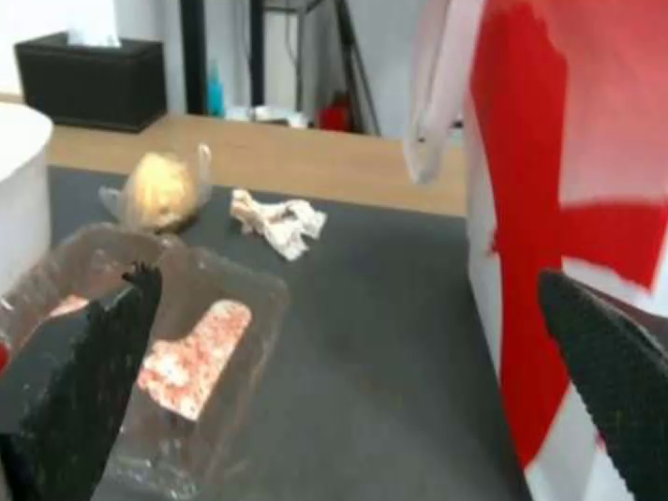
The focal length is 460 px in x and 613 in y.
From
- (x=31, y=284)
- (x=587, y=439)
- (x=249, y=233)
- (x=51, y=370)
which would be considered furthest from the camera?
(x=249, y=233)

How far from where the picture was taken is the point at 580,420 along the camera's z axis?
9.51 inches

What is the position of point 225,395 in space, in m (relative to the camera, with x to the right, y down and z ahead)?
(-0.082, 0.081, 0.333)

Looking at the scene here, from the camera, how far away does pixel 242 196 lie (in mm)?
506

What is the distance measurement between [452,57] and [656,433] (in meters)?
0.205

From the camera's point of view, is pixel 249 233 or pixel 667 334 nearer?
pixel 667 334

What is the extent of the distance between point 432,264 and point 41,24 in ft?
2.610

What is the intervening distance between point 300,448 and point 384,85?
2801 millimetres

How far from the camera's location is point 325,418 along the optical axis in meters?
0.327

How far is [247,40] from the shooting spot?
1.536 meters

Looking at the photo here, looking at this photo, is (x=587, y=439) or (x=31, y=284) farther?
(x=31, y=284)

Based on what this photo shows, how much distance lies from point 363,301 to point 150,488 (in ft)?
0.756

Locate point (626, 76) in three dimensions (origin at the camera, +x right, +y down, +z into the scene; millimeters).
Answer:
(127, -57, 206)

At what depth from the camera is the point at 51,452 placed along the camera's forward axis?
72mm

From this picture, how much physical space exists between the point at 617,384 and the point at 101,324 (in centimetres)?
10.6

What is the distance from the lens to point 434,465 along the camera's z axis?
12.05 inches

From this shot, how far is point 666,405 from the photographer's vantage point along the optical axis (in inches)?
3.25

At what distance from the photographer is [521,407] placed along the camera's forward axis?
28.6 cm

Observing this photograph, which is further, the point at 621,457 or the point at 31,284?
the point at 31,284

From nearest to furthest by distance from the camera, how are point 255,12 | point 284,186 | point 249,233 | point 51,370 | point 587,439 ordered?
point 51,370, point 587,439, point 249,233, point 284,186, point 255,12

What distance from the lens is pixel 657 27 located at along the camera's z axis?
0.636ft

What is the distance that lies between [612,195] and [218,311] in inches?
11.73

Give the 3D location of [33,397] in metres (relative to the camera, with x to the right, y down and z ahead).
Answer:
(-0.049, 0.018, 0.071)
